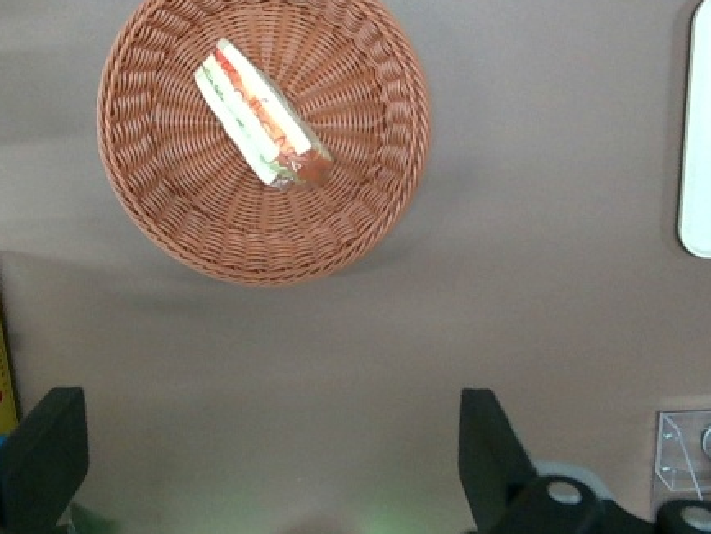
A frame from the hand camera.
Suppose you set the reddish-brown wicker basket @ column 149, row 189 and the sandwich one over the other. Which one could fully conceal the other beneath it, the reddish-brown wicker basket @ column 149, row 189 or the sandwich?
the reddish-brown wicker basket

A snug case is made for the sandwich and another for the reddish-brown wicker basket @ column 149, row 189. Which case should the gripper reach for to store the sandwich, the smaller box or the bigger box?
the smaller box

